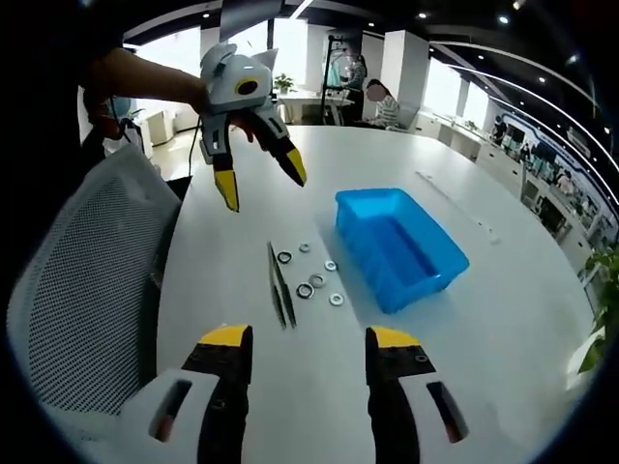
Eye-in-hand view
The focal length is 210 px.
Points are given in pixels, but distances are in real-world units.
point-to-point distance the spot at pixel (248, 190)–the spot at pixel (142, 310): 271 mm.
the spot at pixel (418, 205) to the spot at pixel (218, 112) dist: 297 mm.
the spot at pixel (192, 233) distance from the spot at pixel (297, 264): 166 mm.
distance from camera to the spot at pixel (192, 233): 270 mm.
camera depth of the spot at pixel (142, 310): 176 mm.
